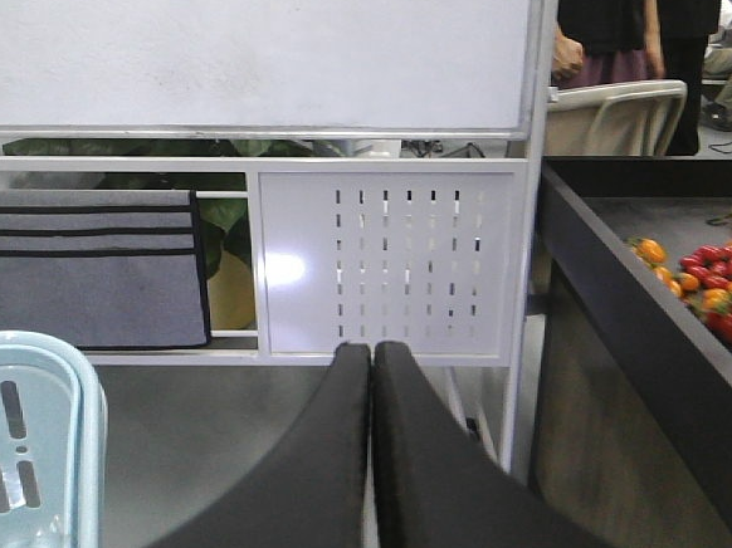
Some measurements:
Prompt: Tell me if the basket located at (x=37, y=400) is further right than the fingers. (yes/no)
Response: no

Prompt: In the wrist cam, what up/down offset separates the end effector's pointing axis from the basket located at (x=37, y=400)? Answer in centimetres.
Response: Approximately 13.2 centimetres down.

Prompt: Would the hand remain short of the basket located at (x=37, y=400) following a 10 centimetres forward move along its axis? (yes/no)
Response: yes

